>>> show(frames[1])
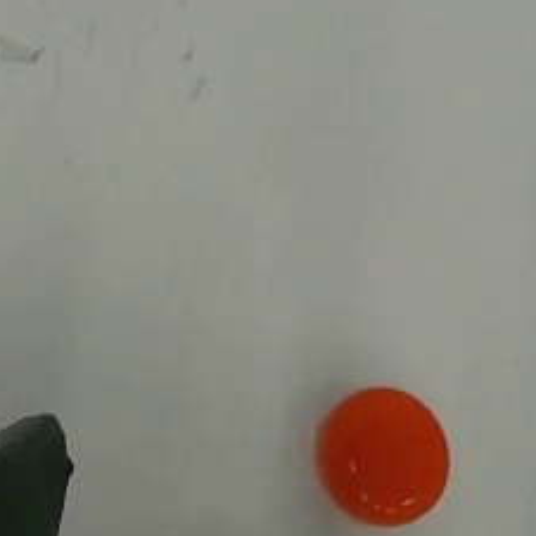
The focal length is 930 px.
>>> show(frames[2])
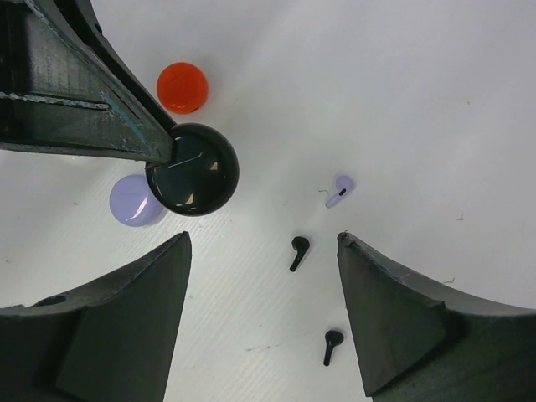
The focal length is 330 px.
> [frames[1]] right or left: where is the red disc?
right
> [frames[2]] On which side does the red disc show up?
left
